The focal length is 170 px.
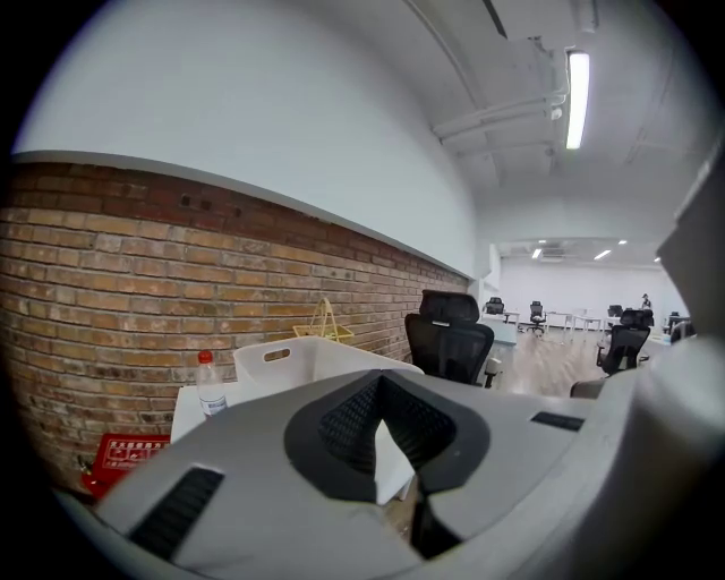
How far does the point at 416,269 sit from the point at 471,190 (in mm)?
2092

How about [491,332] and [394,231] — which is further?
[394,231]

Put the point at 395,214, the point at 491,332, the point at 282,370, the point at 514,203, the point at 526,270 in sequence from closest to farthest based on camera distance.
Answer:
the point at 282,370
the point at 491,332
the point at 395,214
the point at 514,203
the point at 526,270

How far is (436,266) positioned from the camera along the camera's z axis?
160.3cm

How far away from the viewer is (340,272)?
0.823 meters

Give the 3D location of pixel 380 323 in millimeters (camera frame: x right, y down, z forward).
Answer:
(48, 232, 1049)

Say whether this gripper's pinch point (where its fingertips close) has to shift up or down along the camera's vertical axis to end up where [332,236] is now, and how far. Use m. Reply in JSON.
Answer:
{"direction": "up", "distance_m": 0.292}

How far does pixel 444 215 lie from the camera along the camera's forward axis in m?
1.409

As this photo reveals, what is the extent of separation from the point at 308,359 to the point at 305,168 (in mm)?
646

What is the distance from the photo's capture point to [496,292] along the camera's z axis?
4464 millimetres

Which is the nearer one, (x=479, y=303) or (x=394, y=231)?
(x=394, y=231)

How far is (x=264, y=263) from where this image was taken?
0.571m

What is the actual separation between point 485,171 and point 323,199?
105.85 inches

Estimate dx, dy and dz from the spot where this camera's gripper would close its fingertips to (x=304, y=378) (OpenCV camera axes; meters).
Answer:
(-0.215, 0.228, 0.350)

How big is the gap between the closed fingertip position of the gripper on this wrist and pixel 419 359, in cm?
101.5

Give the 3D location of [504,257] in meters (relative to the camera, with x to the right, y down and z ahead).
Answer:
(3.982, -0.869, 4.362)

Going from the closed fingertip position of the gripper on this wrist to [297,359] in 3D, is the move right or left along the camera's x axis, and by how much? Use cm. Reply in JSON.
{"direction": "left", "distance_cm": 22.2}

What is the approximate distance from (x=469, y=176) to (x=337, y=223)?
2.604 m

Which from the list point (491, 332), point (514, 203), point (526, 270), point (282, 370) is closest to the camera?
point (282, 370)

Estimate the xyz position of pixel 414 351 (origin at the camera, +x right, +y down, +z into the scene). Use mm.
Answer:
(260, 410, 1014)

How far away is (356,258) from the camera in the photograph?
889 mm

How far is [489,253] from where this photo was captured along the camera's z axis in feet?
7.617

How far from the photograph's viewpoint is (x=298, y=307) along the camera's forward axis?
0.676 m

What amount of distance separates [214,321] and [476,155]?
286.5 cm

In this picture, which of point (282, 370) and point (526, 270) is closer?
point (282, 370)

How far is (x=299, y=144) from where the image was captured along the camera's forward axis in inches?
18.95
